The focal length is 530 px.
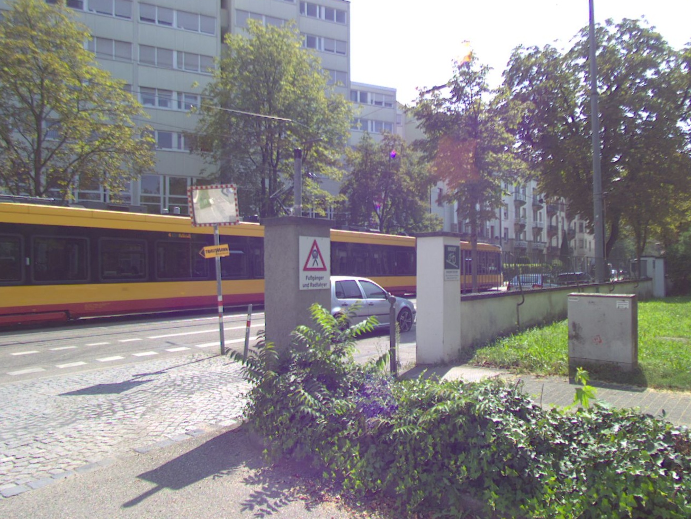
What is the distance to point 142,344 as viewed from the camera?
465 inches

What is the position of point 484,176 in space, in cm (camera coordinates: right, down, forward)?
(485, -281, 1834)

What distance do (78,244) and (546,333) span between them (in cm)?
1256

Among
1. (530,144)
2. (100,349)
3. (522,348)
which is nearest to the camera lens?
(522,348)

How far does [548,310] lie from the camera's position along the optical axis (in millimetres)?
11195

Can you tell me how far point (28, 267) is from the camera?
14258 millimetres

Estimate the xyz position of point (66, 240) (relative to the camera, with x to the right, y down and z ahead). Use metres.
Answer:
(-7.75, -0.52, 14.84)

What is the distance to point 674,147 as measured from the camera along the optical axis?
24833 millimetres

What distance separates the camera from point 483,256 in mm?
9112

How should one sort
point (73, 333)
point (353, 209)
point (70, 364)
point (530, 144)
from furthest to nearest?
1. point (353, 209)
2. point (530, 144)
3. point (73, 333)
4. point (70, 364)

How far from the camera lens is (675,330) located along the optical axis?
1018 centimetres

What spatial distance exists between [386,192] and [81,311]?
31381 mm

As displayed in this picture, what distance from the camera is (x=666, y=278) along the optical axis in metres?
24.8

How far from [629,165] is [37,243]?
2874cm

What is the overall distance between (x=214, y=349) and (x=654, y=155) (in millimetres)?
25207

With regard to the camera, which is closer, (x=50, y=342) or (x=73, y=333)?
(x=50, y=342)

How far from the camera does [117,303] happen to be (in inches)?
626

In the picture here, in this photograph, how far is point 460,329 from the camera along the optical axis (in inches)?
308

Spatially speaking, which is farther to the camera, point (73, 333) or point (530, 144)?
point (530, 144)

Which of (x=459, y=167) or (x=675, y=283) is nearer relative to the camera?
(x=459, y=167)

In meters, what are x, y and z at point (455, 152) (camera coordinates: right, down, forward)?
(3.75, -3.53, 17.92)

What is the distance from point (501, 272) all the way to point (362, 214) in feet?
98.3

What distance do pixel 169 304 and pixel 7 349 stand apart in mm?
6150
